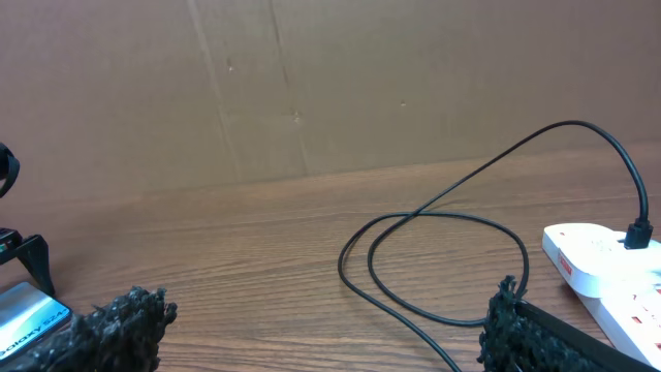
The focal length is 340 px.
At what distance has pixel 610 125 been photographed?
54.3 cm

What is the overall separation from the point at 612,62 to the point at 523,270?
0.397 metres

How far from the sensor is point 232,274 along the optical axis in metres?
0.422

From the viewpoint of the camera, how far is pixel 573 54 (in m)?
0.509

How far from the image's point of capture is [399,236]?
43.1 cm

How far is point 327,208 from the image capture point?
531 millimetres

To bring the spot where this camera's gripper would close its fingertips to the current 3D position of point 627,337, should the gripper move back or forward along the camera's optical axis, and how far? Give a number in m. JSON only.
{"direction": "forward", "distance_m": 0.140}

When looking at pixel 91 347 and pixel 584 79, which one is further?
pixel 584 79

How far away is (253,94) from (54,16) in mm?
392

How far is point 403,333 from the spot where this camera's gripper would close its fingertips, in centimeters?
23.7

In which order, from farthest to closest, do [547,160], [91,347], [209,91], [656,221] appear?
[209,91] > [547,160] > [656,221] > [91,347]

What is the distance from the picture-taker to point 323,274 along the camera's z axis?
0.391m

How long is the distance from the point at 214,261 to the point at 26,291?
26.1cm

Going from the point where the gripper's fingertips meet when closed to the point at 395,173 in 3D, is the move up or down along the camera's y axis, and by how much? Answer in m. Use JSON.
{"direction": "up", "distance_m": 0.055}

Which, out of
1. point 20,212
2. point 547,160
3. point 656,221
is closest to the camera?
point 656,221

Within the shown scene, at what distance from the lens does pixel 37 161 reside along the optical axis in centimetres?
75.5

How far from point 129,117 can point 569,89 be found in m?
0.798

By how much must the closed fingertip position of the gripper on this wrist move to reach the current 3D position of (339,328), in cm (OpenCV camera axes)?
(1.2, 10.1, 22.3)

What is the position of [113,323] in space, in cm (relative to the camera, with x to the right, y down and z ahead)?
(-4.7, 3.0, 7.3)

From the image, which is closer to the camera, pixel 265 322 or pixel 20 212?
pixel 265 322

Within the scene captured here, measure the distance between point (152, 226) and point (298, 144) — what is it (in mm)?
300

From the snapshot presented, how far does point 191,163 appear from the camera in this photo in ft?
2.279

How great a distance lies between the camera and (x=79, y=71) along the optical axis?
25.42 inches

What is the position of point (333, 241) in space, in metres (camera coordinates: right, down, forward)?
(0.008, 0.075, 0.446)

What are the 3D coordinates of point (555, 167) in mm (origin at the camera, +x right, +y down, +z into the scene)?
(354, -26, 516)

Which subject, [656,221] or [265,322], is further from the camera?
[656,221]

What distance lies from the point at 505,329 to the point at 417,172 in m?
0.519
